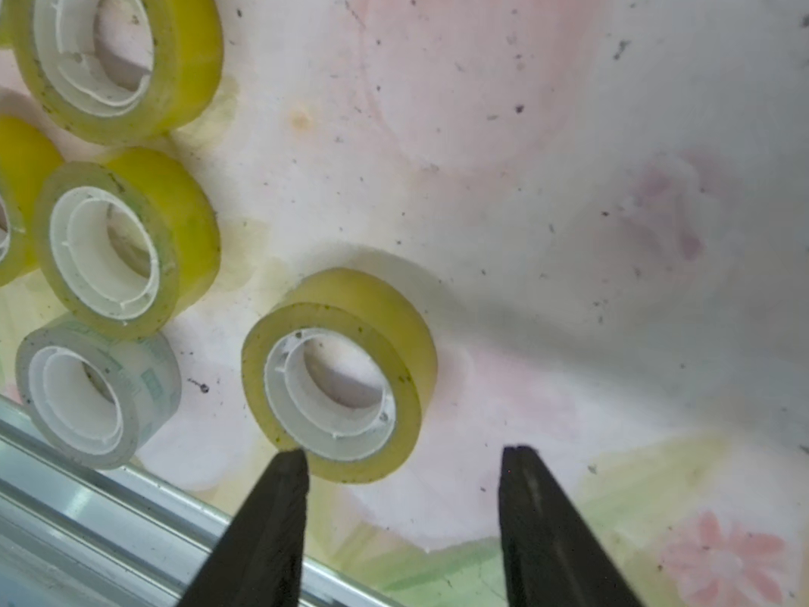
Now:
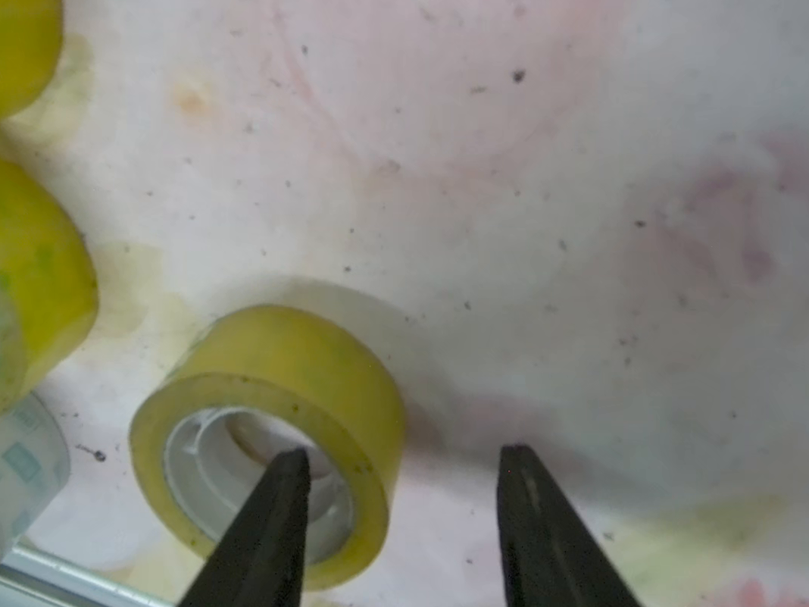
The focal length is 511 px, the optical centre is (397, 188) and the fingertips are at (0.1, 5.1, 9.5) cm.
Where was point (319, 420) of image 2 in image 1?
[375, 339]
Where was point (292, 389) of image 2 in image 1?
[358, 315]
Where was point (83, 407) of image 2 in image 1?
[198, 346]
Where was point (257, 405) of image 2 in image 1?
[333, 327]
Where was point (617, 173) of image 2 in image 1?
[587, 176]
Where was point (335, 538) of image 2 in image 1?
[381, 433]
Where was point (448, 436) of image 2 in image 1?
[468, 377]
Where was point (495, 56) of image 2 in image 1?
[504, 95]
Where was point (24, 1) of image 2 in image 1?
[205, 53]
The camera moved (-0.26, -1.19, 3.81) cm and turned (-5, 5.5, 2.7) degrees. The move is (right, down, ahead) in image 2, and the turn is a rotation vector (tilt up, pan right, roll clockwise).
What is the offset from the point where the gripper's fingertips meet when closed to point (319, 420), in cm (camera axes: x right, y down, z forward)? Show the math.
Same point in image 1: (375, 339)
Lens distortion: small
Corrected for the turn = (375, 339) rotated by (5, -5.5, -2.7) degrees = (333, 295)
Disparity in y = 295 - 420 = -125 px
Pixels from centre = 295 - 188 = 107 px
Depth = (focal length * move down - pixels from centre * move ahead) / disparity = (511 * (-1.19) - 107 * 3.81) / (-125) = (-608.09 - 407.67) / (-125) = -1015.76 / (-125) = 8.1 cm
Right of the camera: about -1.2 cm
Down from the camera: about 3.5 cm
From the fingertips = (right, down, depth) - fingertips = (-1.2, 3.5, 8.1) - (0.1, 5.1, 9.5) = (-1.3, -1.6, -1.4) cm
If I closed now, would that point be between the fingertips? no
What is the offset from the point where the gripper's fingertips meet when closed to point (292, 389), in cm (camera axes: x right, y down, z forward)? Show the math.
Same point in image 1: (358, 315)
Lens distortion: small
Corrected for the turn = (358, 315) rotated by (5, -5.5, -2.7) degrees = (314, 273)
Disparity in y = 273 - 389 = -116 px
Pixels from centre = 273 - 188 = 85 px
Depth = (focal length * move down - pixels from centre * move ahead) / disparity = (511 * (-1.19) - 85 * 3.81) / (-116) = (-608.09 - 323.85) / (-116) = -931.94 / (-116) = 8.0 cm
Right of the camera: about -1.7 cm
Down from the camera: about 2.9 cm
From the fingertips = (right, down, depth) - fingertips = (-1.7, 2.9, 8.0) - (0.1, 5.1, 9.5) = (-1.8, -2.2, -1.5) cm
If I closed now, would that point be between the fingertips? no
